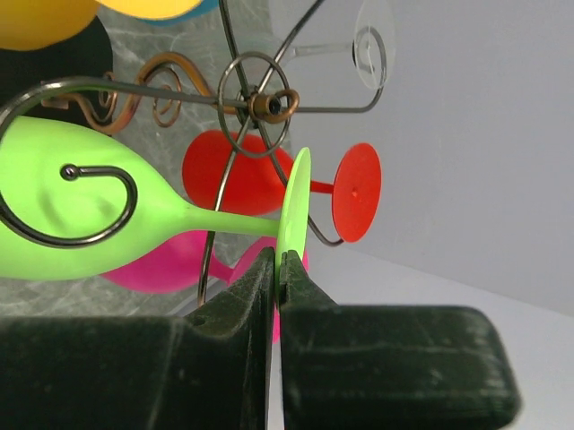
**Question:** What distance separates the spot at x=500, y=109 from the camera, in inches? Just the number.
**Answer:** 18

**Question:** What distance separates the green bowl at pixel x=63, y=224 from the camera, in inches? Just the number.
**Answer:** 6

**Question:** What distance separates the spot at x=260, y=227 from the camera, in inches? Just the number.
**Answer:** 6

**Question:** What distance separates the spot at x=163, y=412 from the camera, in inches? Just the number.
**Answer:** 1

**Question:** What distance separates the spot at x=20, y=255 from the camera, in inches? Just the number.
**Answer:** 6

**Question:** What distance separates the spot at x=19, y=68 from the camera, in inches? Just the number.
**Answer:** 14

